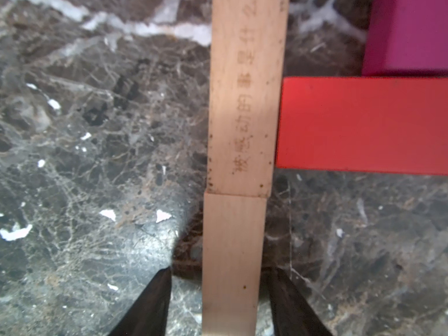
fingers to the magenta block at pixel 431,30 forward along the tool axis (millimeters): 8
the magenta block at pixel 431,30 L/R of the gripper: right
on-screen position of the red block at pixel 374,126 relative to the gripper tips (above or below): above
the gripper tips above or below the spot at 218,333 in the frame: above
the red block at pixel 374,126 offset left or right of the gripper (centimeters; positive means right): 5.2
